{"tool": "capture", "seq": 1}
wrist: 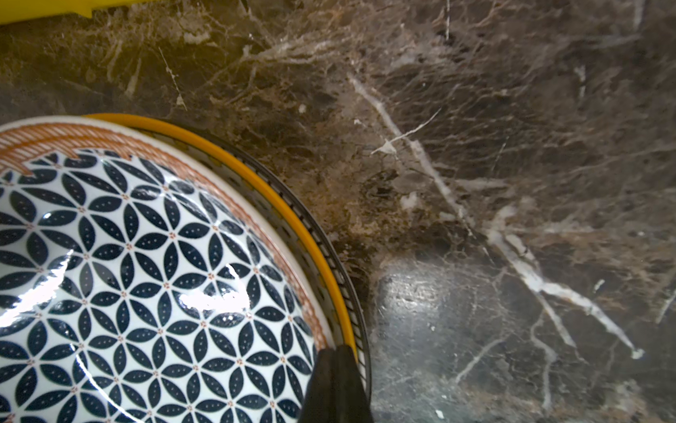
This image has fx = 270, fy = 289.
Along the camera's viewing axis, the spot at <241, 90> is 141 mm out.
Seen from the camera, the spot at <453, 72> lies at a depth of 116 mm.
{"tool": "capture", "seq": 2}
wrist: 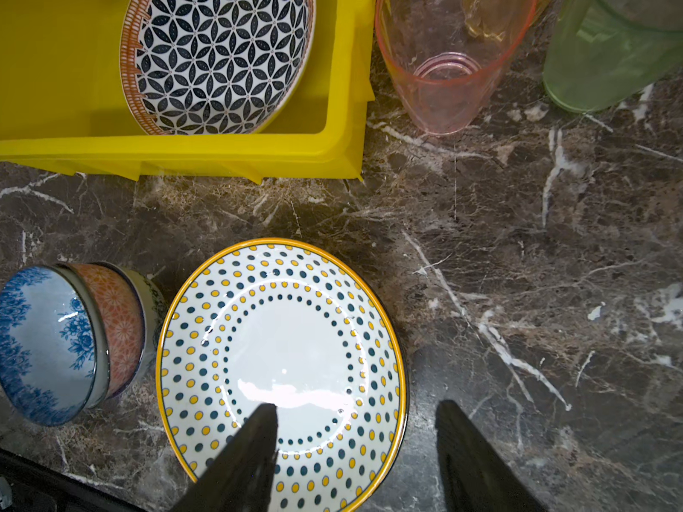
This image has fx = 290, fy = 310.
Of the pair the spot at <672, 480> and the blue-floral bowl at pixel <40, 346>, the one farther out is the blue-floral bowl at pixel <40, 346>.
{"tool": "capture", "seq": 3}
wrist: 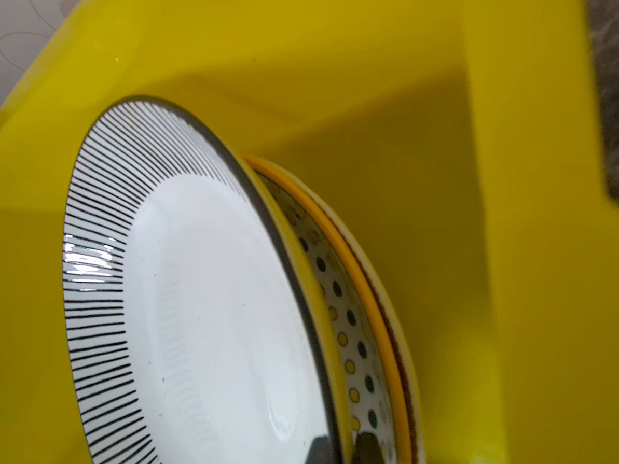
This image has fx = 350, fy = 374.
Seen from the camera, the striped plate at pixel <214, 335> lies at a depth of 170 mm.
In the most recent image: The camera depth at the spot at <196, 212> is 161 mm.
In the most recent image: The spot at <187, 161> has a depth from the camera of 149 mm.
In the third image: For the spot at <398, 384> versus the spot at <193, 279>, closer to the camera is the spot at <398, 384>.
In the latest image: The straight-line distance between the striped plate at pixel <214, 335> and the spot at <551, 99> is 163 mm.
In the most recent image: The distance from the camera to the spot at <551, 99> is 35 mm.
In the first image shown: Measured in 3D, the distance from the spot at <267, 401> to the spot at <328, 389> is 92 mm.
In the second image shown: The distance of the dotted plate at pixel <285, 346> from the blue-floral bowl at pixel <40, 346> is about 222 mm.
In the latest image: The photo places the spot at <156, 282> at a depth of 194 mm.
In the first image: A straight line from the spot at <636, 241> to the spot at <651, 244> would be 5 mm long.
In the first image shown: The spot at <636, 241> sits 112 mm from the camera.
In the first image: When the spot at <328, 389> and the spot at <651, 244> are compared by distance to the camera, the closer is the spot at <328, 389>.
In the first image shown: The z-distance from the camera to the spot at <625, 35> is 99 mm.
